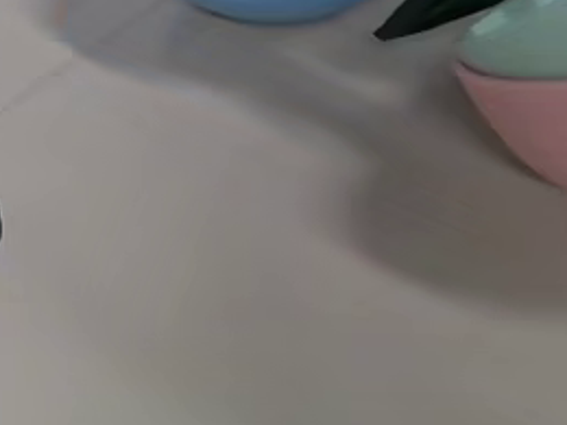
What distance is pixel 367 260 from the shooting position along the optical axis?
0.859ft

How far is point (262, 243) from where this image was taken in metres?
0.270

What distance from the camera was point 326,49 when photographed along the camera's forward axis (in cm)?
32.6

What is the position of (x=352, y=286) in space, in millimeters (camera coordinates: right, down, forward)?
(20, 21, 256)

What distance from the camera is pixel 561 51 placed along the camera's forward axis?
0.196 meters

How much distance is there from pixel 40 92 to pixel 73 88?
13 millimetres

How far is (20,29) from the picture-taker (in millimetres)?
354

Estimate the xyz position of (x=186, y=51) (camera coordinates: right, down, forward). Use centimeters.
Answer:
(-3.8, -6.4, 33.4)

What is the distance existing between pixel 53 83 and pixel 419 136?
0.143m

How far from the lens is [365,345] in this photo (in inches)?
9.58

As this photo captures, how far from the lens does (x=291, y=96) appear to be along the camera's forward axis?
31.1 cm

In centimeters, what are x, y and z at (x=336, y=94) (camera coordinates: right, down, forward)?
(1.9, -4.2, 30.9)

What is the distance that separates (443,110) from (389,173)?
3.4 cm

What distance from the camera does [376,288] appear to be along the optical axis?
0.835 feet

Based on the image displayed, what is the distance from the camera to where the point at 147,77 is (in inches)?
12.85
